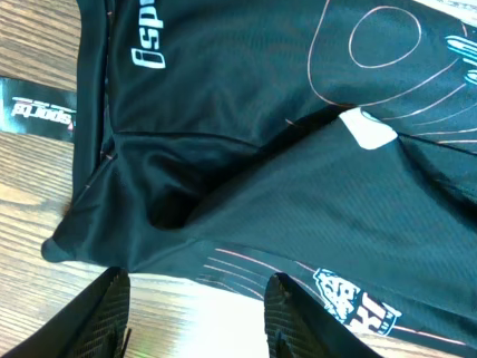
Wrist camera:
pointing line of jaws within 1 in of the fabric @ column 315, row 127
No.
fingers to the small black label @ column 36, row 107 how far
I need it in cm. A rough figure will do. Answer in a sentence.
The distance from the fingertips to the small black label @ column 36, row 107 is 14 cm.
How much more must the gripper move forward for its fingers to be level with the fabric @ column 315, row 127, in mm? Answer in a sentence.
Counting only the direction the gripper points, the fabric @ column 315, row 127 is ahead of the jaw tips by 88 mm.
